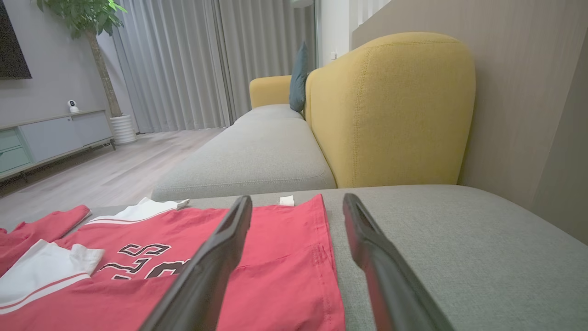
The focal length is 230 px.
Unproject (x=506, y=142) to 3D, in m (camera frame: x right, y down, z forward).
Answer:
(0.457, -0.090, 0.472)

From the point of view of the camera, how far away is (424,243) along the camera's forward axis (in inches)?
11.41

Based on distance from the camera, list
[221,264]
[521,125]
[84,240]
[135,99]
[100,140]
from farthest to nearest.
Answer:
[135,99] → [100,140] → [521,125] → [84,240] → [221,264]

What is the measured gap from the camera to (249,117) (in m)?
1.804

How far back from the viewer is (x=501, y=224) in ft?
1.068

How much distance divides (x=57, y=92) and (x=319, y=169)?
330.9 centimetres

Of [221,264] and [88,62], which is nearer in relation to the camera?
[221,264]

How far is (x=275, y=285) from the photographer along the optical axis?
0.225 m

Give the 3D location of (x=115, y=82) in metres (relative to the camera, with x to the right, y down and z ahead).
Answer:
(-2.591, -1.473, 3.192)

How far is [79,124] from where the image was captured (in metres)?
2.277

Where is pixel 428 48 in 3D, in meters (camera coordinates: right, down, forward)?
(0.290, -0.292, 0.478)

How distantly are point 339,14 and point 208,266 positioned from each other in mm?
2271

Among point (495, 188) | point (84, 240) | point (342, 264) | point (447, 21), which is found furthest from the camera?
point (447, 21)

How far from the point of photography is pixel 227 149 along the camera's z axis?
2.781ft

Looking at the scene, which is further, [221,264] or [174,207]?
[174,207]

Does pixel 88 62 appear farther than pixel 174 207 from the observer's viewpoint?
Yes

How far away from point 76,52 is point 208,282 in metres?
3.990

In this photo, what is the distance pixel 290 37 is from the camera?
10.680 feet

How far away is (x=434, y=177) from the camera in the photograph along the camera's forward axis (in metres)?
0.581

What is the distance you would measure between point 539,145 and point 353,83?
382mm

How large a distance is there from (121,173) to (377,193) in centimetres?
217.3

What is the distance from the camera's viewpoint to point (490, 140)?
513 mm

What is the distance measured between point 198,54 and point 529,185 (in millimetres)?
3938
